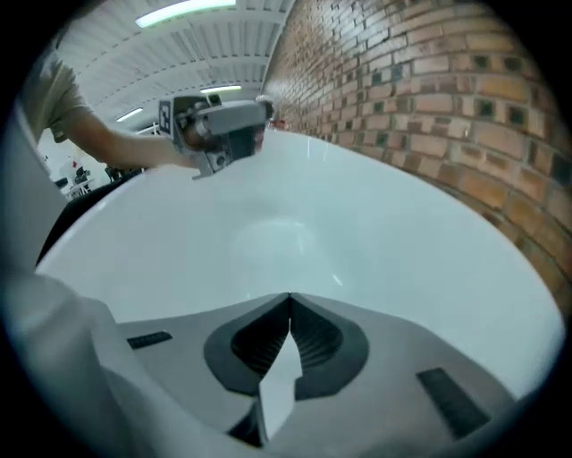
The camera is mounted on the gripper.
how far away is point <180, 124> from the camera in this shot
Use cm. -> 13.6 centimeters
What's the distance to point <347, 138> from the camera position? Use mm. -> 496 millimeters
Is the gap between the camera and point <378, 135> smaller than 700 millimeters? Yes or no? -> yes
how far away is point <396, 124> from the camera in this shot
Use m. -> 0.275 meters
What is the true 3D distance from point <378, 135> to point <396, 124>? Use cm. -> 7.7 centimeters
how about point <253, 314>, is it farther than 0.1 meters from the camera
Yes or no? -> no
